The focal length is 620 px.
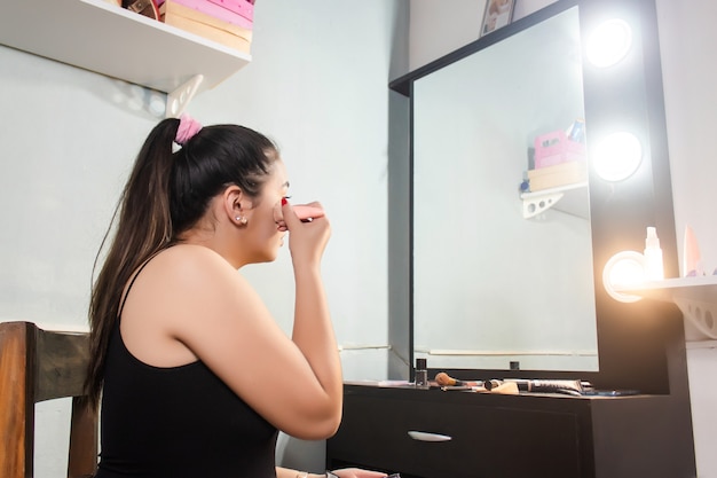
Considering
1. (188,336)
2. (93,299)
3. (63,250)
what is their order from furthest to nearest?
1. (63,250)
2. (93,299)
3. (188,336)

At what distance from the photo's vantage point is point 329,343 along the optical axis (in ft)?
2.56

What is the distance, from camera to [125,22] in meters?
1.11

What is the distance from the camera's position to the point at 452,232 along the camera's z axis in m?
1.64

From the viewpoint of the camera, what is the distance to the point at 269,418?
720mm

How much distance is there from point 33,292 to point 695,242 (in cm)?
121

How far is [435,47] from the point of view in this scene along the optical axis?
1.85 metres

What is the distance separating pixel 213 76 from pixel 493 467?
943 millimetres

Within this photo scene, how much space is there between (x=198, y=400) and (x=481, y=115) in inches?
45.5

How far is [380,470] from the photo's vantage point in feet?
4.14

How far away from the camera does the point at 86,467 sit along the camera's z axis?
32.1 inches

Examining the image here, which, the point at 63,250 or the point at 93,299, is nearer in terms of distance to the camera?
the point at 93,299

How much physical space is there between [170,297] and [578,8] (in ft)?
3.84

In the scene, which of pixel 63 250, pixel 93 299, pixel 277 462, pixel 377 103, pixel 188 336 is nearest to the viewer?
pixel 188 336

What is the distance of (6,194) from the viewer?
116 centimetres

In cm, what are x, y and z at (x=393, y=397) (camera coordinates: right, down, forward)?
(7, 32, 125)

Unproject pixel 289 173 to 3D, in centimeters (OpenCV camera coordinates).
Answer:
(-18, -17, 160)

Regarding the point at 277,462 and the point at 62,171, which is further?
the point at 277,462

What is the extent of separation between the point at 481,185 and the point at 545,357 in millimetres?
465

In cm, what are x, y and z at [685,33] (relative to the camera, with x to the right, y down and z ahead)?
(66, -42, 126)

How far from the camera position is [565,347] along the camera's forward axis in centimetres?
133

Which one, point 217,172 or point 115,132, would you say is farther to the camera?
point 115,132

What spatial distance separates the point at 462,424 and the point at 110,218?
2.65 ft
